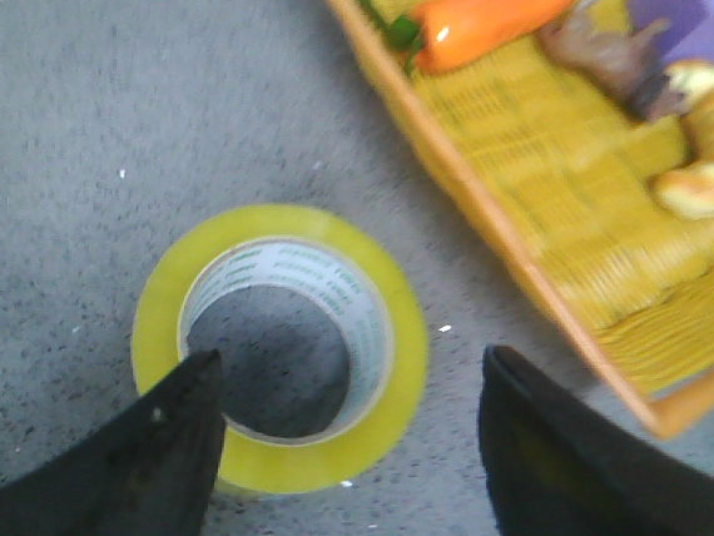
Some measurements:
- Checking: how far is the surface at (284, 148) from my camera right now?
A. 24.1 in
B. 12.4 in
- B
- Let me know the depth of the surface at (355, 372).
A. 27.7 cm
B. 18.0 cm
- A
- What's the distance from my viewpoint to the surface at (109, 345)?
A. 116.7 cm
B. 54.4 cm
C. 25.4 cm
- C
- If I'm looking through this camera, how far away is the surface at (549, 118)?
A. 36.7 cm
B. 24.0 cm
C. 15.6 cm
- A
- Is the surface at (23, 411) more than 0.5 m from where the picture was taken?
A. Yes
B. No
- B
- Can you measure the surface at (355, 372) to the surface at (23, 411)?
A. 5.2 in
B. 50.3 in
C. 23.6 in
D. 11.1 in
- A
